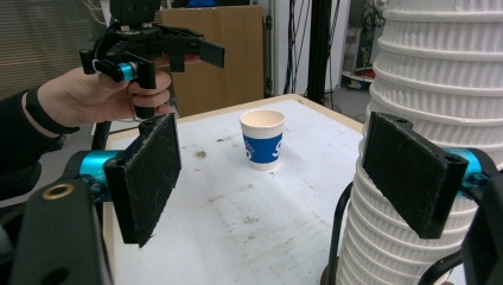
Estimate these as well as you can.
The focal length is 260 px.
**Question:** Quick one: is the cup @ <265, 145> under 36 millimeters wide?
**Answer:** No

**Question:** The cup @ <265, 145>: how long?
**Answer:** About 113 millimeters

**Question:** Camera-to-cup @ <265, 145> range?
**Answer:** About 437 millimeters

